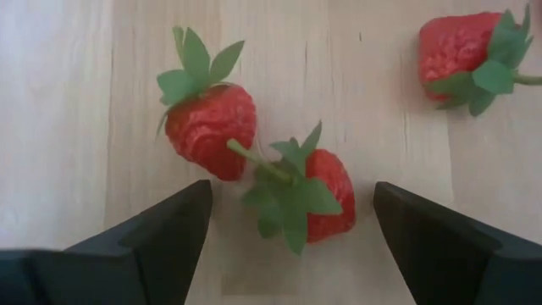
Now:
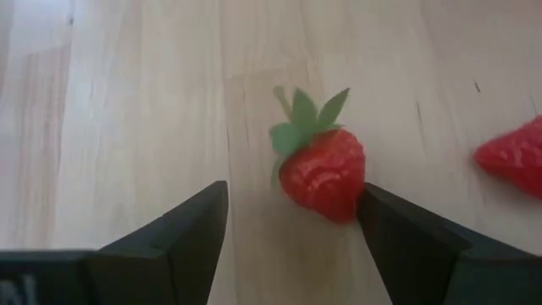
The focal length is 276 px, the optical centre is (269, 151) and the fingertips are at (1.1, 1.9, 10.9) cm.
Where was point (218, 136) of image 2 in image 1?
[104, 54]
